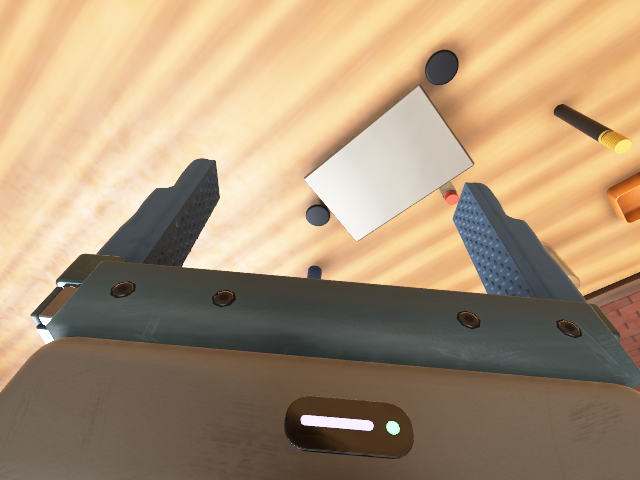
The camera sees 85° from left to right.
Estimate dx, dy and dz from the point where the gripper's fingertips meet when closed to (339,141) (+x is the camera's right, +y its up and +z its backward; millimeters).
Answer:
(20, 119, -344)

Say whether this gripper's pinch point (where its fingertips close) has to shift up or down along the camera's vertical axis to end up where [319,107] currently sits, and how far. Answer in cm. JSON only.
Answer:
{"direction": "up", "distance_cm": 15.8}

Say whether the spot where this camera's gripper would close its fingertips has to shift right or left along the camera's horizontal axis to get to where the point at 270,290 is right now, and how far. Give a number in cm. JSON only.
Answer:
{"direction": "left", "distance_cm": 1.9}

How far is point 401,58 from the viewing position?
0.440 meters

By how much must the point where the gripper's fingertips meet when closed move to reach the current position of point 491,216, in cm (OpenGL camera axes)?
(5.6, -1.4, 2.9)

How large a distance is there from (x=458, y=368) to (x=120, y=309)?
6.5 centimetres

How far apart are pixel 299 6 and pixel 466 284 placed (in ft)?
1.714

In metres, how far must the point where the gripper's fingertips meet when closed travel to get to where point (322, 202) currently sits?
0.406

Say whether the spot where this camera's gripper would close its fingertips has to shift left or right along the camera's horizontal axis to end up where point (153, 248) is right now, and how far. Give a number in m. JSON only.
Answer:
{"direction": "left", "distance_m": 0.058}

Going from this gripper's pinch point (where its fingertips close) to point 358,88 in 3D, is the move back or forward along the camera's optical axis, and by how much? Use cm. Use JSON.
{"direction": "forward", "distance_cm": 30.1}

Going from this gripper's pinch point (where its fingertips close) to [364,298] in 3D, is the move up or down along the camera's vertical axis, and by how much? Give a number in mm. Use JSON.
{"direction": "down", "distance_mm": 35}

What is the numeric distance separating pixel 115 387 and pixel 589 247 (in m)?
0.723

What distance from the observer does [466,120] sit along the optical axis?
48.0 centimetres

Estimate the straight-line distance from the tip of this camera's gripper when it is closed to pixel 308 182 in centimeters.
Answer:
36.4

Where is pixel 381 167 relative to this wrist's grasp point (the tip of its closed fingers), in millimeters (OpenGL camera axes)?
(77, 78, -328)

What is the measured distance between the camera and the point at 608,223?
1.844 feet

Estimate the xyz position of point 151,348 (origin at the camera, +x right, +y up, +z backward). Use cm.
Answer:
(-2.9, -1.9, -6.1)

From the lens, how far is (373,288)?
7.8 centimetres

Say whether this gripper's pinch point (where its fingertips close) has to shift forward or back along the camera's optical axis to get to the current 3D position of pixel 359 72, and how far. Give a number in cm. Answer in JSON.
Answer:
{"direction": "forward", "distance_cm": 29.0}

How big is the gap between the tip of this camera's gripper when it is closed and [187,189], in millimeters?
66
